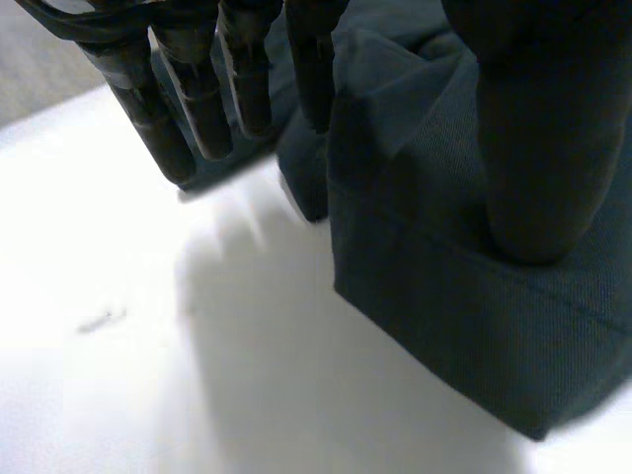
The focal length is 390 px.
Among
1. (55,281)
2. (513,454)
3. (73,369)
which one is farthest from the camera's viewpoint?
(55,281)

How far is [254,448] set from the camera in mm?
125

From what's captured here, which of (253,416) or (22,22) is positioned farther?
(22,22)

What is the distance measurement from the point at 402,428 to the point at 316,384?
32mm

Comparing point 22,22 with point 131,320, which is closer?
point 131,320

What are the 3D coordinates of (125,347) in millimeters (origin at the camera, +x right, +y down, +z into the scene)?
(-85, 48, 172)

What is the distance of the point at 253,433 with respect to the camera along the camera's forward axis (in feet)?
0.422

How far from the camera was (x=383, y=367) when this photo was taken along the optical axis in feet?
0.442

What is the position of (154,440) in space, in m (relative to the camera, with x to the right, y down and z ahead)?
(-0.057, 0.071, 0.135)

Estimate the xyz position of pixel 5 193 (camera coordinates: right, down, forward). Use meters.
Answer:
(-0.304, -0.046, 0.375)

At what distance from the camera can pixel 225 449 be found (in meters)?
0.127

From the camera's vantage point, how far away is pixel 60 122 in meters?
0.520

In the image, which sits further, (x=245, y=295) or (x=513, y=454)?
(x=245, y=295)

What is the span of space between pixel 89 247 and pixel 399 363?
210 mm

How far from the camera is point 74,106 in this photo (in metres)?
0.573

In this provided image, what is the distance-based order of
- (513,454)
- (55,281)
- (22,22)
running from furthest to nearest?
(22,22) → (55,281) → (513,454)

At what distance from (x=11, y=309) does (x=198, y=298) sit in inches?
4.74

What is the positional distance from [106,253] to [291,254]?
125 mm

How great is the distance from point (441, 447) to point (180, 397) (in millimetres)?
94

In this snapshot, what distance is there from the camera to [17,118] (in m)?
0.612

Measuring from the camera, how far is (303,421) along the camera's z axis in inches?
5.03

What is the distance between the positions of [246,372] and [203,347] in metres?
0.026

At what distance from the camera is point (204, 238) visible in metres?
0.220
